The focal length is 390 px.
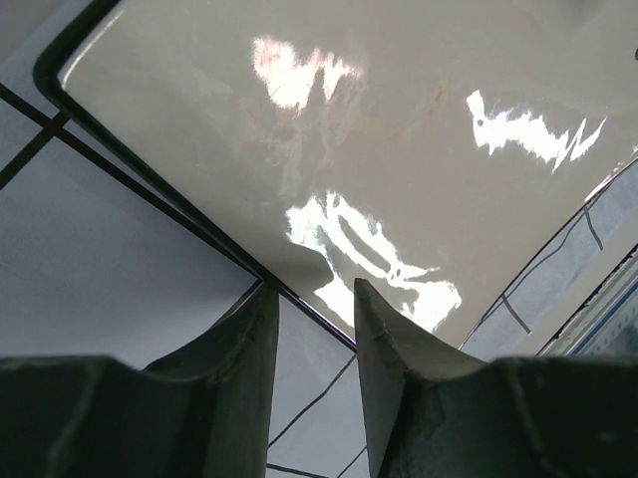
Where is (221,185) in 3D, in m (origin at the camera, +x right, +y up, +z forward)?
(-0.032, 0.018, 0.126)

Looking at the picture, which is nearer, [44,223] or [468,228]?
[44,223]

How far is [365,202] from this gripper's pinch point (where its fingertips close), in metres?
0.040

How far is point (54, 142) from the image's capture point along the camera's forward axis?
9.9cm

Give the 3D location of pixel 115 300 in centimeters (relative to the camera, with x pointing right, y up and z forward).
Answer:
(-6.8, -2.0, 12.6)

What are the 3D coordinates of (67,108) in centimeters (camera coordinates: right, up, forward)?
(-6.5, 3.3, 9.7)

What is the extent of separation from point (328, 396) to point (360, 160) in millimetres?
131

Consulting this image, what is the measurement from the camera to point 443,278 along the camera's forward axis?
206mm

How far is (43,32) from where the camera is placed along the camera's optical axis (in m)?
0.089

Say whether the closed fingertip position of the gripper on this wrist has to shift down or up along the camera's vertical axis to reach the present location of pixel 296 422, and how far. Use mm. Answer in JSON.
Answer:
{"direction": "down", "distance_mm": 79}

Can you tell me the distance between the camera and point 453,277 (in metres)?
0.210

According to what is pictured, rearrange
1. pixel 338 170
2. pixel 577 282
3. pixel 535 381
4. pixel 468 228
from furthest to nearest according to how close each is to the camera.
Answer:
pixel 577 282 > pixel 468 228 > pixel 338 170 > pixel 535 381

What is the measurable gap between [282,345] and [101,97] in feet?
0.389

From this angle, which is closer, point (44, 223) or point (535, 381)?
point (535, 381)

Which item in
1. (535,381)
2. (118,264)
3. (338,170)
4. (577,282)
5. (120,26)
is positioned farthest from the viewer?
(577,282)

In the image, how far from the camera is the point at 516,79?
17.2 cm

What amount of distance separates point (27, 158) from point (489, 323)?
263 mm

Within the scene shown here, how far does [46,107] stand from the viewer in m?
0.095

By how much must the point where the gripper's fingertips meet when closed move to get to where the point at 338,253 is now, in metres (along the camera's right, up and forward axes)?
(0.009, 0.013, 0.012)

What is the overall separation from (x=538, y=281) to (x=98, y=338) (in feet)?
0.880

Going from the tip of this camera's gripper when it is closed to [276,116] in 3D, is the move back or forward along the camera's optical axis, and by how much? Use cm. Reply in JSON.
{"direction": "back", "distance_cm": 2.5}

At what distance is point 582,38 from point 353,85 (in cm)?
13.1

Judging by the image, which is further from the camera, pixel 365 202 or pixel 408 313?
pixel 408 313

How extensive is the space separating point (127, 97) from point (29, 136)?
0.084 ft

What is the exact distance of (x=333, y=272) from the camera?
165mm

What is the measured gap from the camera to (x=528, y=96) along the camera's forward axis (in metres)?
0.180

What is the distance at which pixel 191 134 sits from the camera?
0.376 ft
